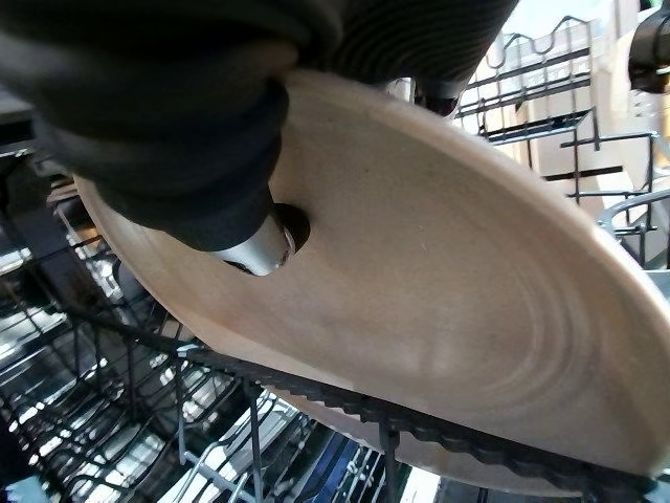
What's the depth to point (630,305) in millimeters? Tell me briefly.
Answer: The depth is 67 mm.
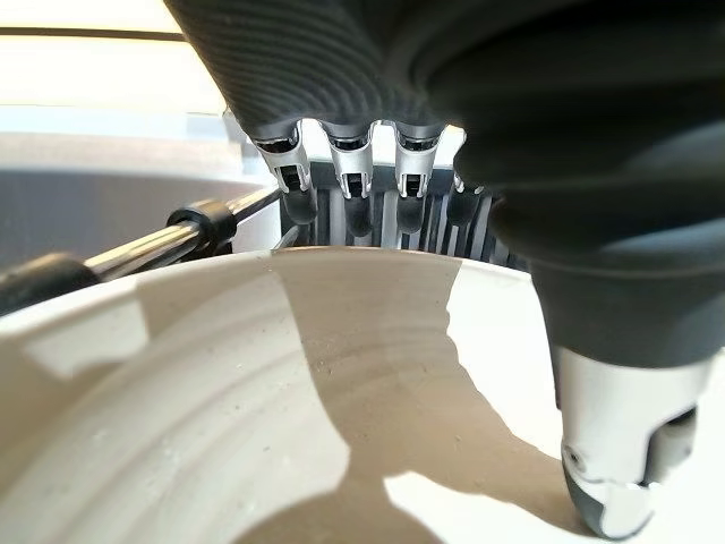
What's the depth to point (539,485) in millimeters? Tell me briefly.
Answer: The depth is 87 mm.
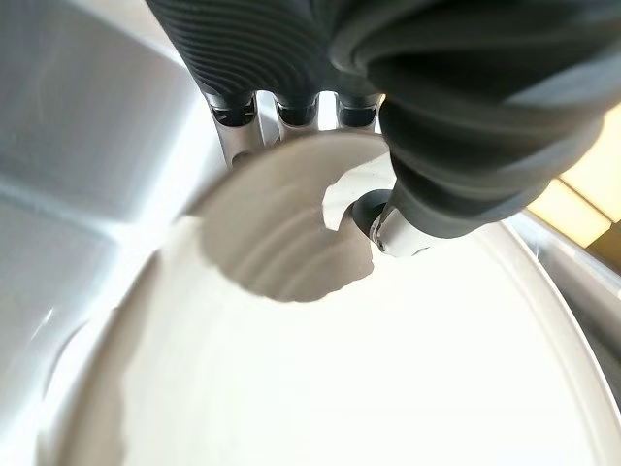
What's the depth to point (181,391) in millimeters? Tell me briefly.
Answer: The depth is 114 mm.
